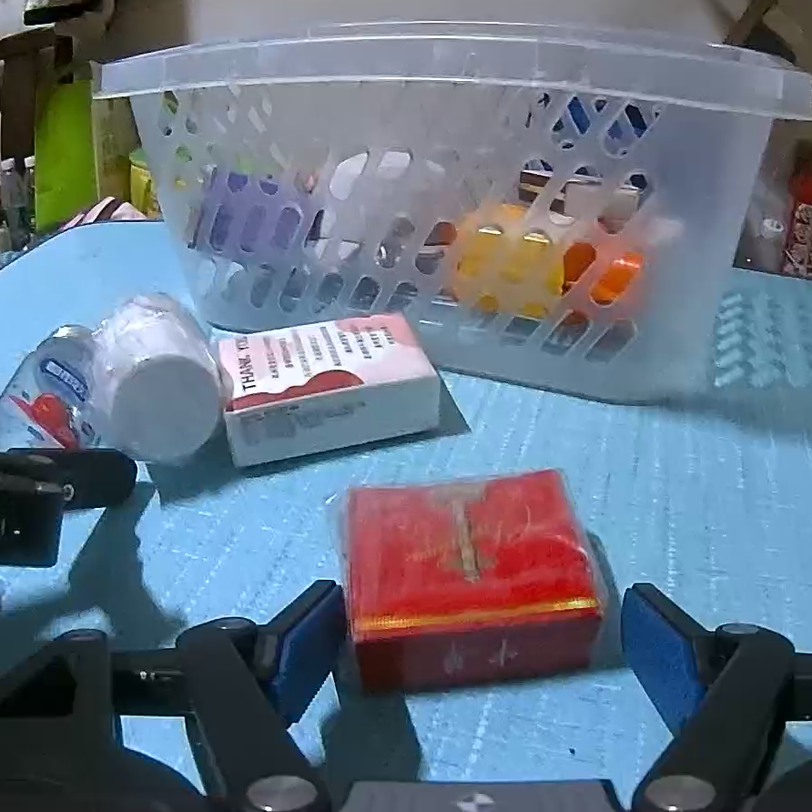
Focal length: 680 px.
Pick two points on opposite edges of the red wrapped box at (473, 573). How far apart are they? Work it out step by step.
Physical size ≈ 4.8 cm
Edge pixels: (465, 481), (484, 684)
Apparent size = √((484 − 465)² + (684 − 481)²) = 204 px
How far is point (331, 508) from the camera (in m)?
0.204
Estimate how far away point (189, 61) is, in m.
0.201
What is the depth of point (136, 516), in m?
0.197
